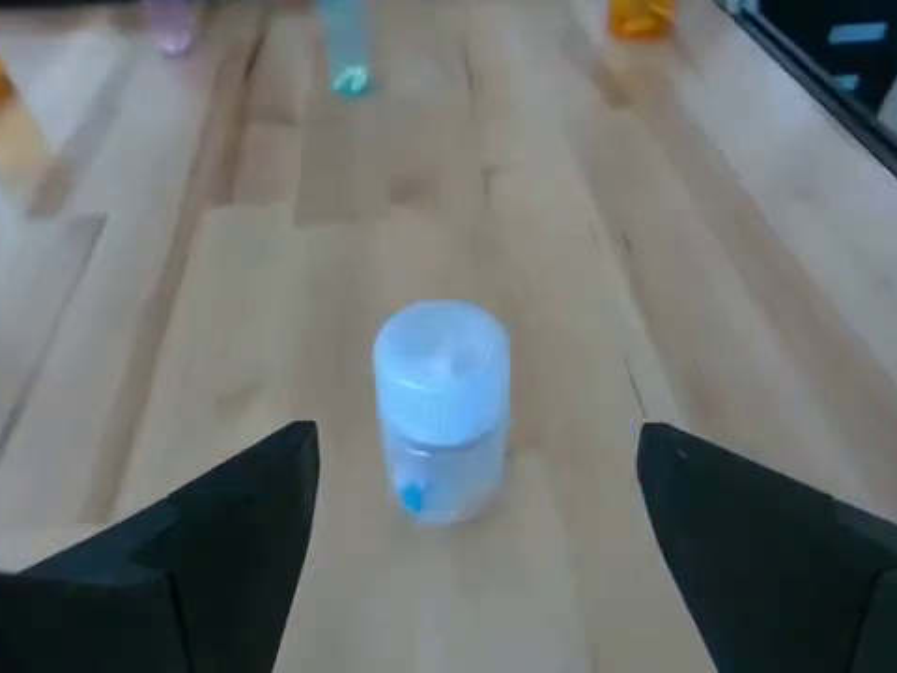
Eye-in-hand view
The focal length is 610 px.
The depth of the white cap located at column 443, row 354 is 5 in.
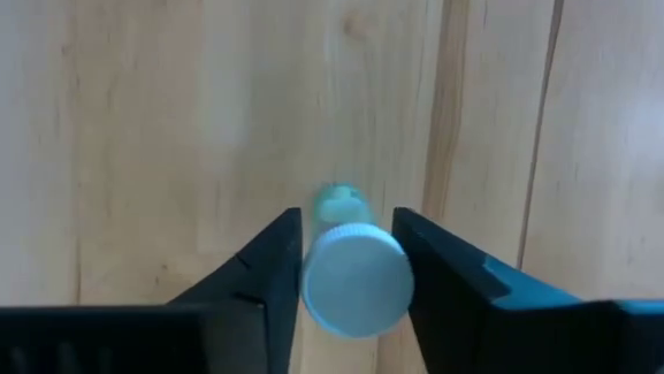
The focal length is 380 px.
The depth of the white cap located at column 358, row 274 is 3 in.
